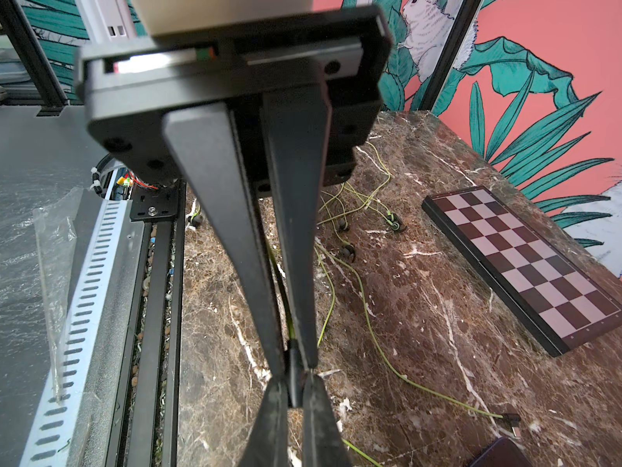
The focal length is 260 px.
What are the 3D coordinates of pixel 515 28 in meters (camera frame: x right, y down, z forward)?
(0.457, -0.430, 0.636)

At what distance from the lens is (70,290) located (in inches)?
12.21

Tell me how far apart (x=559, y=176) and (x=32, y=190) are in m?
0.989

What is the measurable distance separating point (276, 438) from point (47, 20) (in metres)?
0.818

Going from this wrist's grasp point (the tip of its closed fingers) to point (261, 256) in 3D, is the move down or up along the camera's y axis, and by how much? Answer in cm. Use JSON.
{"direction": "up", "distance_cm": 4.6}

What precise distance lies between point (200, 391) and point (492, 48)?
2.969 feet

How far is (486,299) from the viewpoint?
410 millimetres

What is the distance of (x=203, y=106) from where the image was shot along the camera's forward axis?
7.5 centimetres

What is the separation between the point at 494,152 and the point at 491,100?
0.400ft

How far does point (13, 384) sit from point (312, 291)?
1.199 ft

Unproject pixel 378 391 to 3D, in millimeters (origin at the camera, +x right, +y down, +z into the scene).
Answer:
(76, 168, 301)

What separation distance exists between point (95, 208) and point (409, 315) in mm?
506

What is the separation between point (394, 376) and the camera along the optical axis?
0.315 metres

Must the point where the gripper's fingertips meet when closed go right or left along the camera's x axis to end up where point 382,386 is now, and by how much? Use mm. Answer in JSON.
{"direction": "right", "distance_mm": 88}

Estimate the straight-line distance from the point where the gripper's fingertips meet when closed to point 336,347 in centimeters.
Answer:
24.6

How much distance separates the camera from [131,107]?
0.071m

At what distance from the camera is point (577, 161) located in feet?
1.828

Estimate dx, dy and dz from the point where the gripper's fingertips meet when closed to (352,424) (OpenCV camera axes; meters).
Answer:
(0.049, 0.135, 0.182)

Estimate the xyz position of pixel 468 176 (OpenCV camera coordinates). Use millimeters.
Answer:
(356, -121, 628)

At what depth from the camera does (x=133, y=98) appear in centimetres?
7.2

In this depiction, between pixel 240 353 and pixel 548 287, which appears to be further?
pixel 548 287

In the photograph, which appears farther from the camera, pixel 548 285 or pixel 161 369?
pixel 548 285

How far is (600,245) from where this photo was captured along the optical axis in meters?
0.535

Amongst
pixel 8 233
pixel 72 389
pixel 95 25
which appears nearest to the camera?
pixel 72 389

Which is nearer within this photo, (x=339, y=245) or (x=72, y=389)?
(x=72, y=389)

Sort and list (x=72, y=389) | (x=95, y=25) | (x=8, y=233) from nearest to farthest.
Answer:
(x=72, y=389)
(x=95, y=25)
(x=8, y=233)

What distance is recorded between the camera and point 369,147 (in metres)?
0.647
